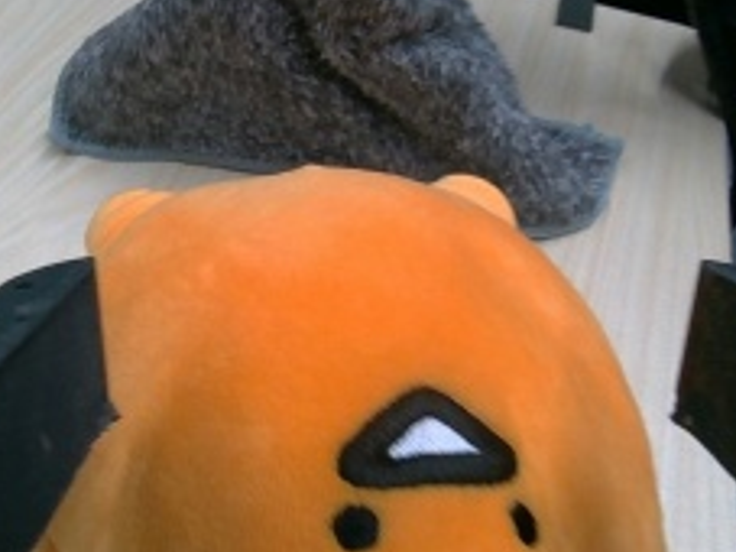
depth at the toy near x=358, y=410 - 8 cm
the spot at pixel x=355, y=235 z-depth - 9 cm
the spot at pixel x=345, y=443 z-depth - 8 cm
distant one of the spot at pixel x=115, y=37, the spot at pixel x=478, y=449 - the spot at pixel x=115, y=37
range the spot at pixel x=724, y=167 to the toy near x=358, y=410 - 31 cm
the spot at pixel x=79, y=222 camera range - 26 cm
spatial distance the spot at pixel x=355, y=235 to the spot at pixel x=115, y=37 - 22 cm
the spot at pixel x=724, y=167 depth (from camera) - 33 cm
